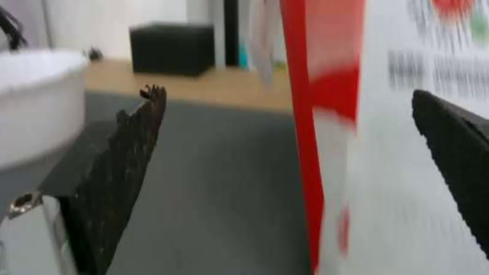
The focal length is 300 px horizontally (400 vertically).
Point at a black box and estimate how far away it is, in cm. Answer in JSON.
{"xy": [164, 47], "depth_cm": 79.1}
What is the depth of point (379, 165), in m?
0.191
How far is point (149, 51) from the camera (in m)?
0.804
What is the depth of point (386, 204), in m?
0.194
